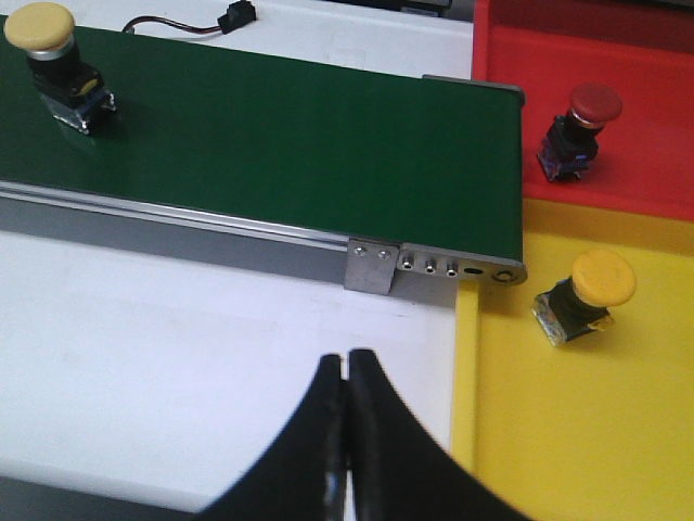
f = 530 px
Vertical direction of the yellow tray located at (x=577, y=429) from the yellow button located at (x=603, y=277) in the frame: down
Decreasing the gripper's distance from the yellow tray located at (x=577, y=429) requires a lateral move to the right.
With the camera unmoved, the horizontal direction the yellow button must move in to be centred is left.
